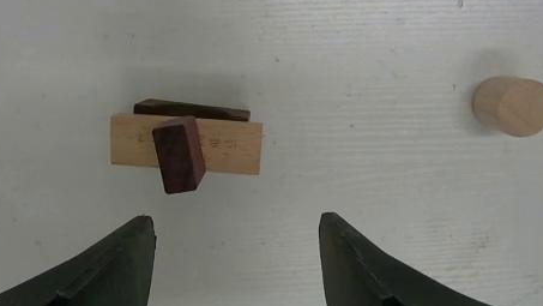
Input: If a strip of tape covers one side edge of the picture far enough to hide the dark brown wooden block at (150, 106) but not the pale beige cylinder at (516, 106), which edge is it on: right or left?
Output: left
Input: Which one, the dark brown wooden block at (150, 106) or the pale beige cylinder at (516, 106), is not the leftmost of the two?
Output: the pale beige cylinder
